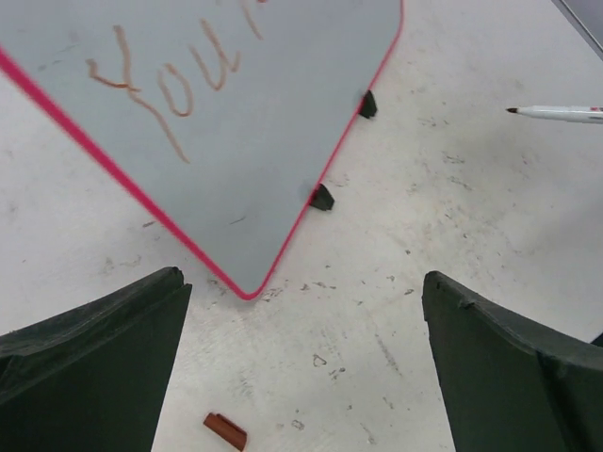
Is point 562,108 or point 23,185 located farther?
point 23,185

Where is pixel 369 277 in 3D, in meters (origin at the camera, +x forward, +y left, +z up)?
(0.431, -0.073, -0.055)

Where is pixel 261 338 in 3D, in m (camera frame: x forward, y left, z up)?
(0.391, 0.038, -0.108)

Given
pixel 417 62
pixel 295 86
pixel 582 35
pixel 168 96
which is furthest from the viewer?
pixel 582 35

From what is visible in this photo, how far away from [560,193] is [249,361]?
1.446 ft

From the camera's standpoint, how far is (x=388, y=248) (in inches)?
17.55

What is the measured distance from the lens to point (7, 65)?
166 millimetres

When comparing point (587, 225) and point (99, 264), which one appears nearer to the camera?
point (99, 264)

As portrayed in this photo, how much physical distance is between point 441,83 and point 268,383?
43.7 centimetres

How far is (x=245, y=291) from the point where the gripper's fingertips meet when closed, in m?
0.223

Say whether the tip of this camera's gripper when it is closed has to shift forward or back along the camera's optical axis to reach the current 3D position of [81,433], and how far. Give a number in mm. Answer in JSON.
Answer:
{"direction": "back", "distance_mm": 64}

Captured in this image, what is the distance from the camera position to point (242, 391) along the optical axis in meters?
0.372

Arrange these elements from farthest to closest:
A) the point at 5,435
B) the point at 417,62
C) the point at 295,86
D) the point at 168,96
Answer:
the point at 417,62
the point at 295,86
the point at 168,96
the point at 5,435

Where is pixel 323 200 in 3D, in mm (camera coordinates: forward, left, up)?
(427, -24, 27)

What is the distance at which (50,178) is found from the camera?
40.9 cm

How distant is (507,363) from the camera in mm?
80

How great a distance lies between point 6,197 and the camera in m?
0.396

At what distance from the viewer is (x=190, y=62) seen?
0.248m

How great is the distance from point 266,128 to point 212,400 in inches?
9.58

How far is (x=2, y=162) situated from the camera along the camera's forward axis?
0.406 metres

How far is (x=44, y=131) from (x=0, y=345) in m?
0.419

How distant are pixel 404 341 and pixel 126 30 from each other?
1.168 feet

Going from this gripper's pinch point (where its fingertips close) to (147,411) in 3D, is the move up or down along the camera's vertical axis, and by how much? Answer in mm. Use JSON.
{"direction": "down", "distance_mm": 34}

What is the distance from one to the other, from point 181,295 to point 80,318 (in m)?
0.048

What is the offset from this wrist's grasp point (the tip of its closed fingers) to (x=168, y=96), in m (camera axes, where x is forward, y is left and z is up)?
(0.090, 0.077, 0.094)

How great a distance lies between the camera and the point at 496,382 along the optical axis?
3.34 inches

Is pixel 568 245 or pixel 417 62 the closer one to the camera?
pixel 568 245
